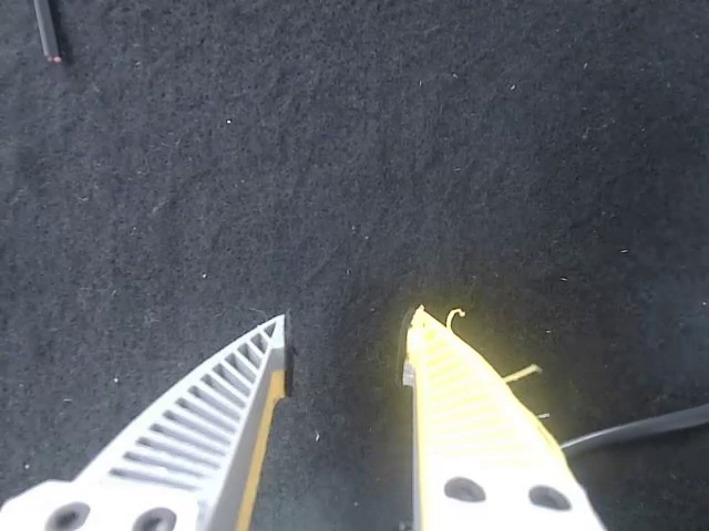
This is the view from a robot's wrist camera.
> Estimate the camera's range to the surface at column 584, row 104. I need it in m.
0.160
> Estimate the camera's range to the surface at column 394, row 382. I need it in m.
0.150
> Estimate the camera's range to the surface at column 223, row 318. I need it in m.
0.157
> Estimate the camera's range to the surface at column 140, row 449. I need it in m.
0.081
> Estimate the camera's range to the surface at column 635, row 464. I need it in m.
0.142
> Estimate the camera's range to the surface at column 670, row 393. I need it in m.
0.145
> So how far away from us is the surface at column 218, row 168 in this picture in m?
0.165
